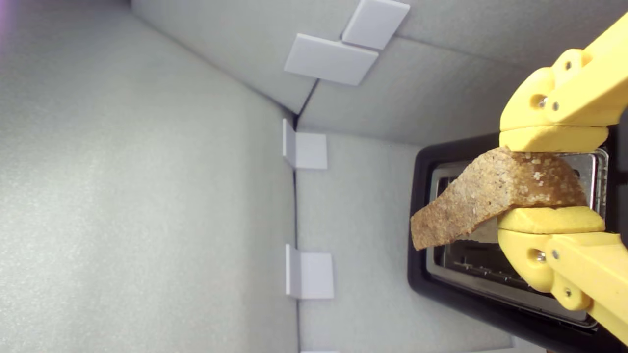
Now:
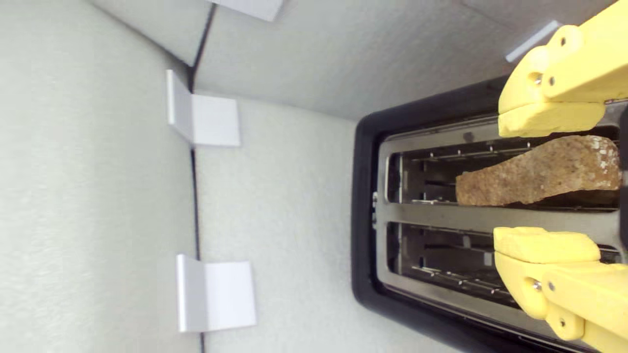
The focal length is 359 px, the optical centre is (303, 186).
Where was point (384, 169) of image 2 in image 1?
[435, 189]
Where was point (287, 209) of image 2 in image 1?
[360, 217]
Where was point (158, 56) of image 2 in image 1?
[278, 110]
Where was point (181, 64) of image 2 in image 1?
[291, 113]
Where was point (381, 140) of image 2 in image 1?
[434, 167]
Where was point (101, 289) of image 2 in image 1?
[248, 259]
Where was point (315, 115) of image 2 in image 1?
[385, 144]
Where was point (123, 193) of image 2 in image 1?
[258, 202]
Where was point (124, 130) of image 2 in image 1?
[258, 162]
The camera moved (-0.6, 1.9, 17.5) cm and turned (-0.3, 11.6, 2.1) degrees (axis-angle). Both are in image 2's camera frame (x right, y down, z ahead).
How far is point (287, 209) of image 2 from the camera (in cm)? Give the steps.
Match in image 1: (360, 217)
Lens distortion: small
Corrected for the turn = (360, 217) rotated by (0.3, -11.6, -2.1) degrees = (288, 214)
Shift in y = 214 - 209 = 5 px, too small to triangulate
Estimated depth ~ 48.1 cm
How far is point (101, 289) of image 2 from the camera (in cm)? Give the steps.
Match in image 1: (248, 259)
Lens distortion: small
Corrected for the turn = (248, 259) rotated by (0.3, -11.6, -2.1) degrees = (173, 264)
Shift in x = 173 - 101 = 72 px
Pixels from centre = 173 - 303 = -130 px
Depth = (focal length * move right - pixels from centre * move ahead) / shift = (359 * (-0.6) - (-130) * 17.5) / 72 = (-215.4 - (-2275)) / 72 = 2059.6 / 72 = 28.6 cm
